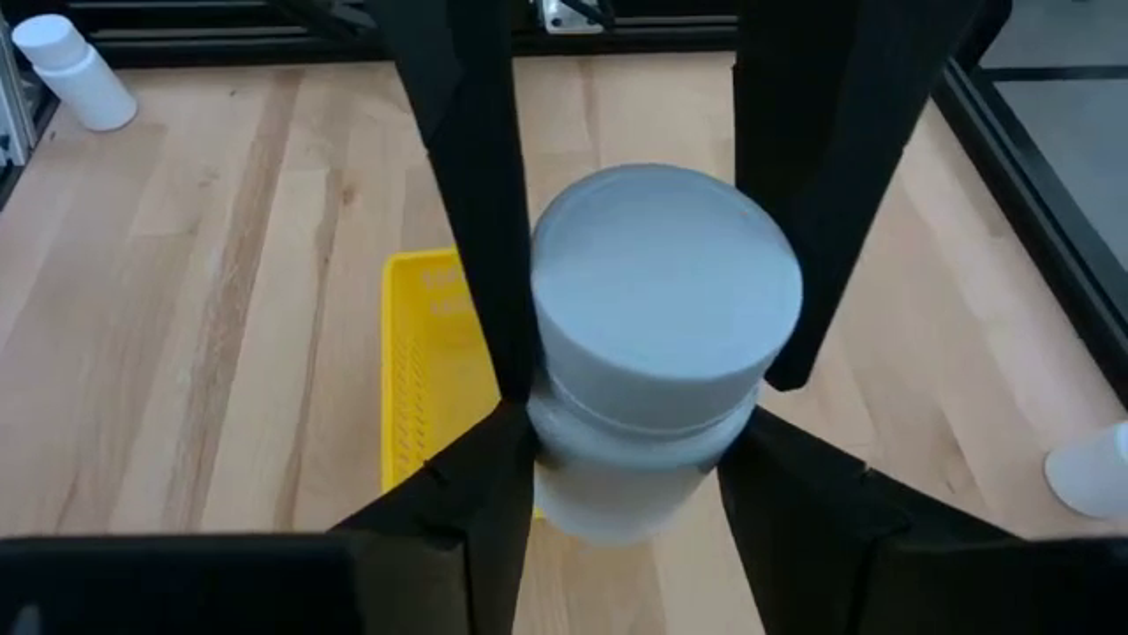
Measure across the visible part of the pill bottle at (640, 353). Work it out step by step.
True size ≈ 2.9 cm
Edge pixels: (541, 351), (775, 356)
Apparent size = √((775 − 541)² + (356 − 351)²) = 234 px
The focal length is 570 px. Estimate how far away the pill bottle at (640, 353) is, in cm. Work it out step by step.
Depth = focal length × true size ÷ apparent size = 570 × 2.9 ÷ 234 = 7.1 cm
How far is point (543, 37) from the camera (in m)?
0.488
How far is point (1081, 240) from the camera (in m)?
0.386
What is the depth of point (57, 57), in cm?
38.9
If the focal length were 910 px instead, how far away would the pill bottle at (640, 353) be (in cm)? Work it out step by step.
Depth = focal length × true size ÷ apparent size = 910 × 2.9 ÷ 234 = 11.3 cm
